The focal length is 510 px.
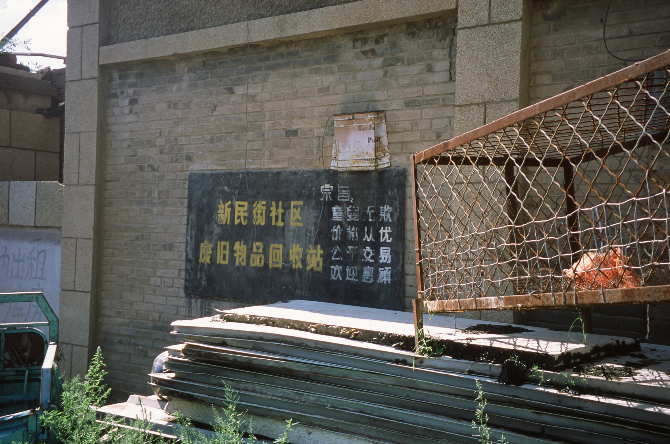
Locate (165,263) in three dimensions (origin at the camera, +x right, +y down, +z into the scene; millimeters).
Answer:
(-1932, 469, 5859)

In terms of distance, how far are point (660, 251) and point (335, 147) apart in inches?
108

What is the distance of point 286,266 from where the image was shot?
5082 millimetres

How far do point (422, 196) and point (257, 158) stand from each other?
5.93ft

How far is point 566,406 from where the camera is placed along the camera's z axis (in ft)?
6.77

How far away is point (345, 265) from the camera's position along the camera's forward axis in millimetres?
4746

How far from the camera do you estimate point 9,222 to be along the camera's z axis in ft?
23.1

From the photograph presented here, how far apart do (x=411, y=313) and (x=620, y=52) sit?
2.38m

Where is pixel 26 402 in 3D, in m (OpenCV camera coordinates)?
(-2.37, 1.39, 3.96)

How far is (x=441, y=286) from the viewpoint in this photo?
2.39m

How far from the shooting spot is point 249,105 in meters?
5.38

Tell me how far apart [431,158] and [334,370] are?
1.17 meters

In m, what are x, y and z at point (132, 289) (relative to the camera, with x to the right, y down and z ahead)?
(-2.40, 0.80, 6.09)

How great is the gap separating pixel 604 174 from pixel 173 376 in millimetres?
3187

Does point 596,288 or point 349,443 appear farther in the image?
point 349,443

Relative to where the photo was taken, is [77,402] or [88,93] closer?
[77,402]

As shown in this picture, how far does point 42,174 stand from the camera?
26.5 ft

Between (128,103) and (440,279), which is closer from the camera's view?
(440,279)

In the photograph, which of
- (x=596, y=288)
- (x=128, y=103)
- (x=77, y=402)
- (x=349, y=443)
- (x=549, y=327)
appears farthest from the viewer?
(x=128, y=103)

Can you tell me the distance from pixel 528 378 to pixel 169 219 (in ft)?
15.1

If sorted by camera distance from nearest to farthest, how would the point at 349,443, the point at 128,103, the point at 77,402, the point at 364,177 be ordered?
the point at 349,443
the point at 77,402
the point at 364,177
the point at 128,103

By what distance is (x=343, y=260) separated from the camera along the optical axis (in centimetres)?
476

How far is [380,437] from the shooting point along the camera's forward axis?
2.44 m
